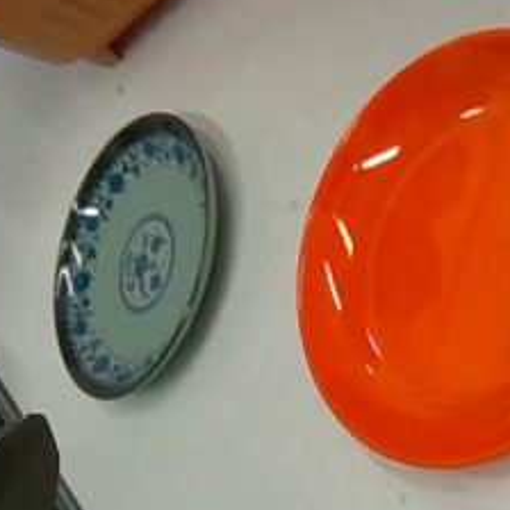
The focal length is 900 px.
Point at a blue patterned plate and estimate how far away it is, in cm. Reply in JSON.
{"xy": [137, 247], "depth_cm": 48.5}
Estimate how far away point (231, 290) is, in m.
0.421
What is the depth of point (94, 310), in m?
0.503
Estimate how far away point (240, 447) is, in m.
0.396
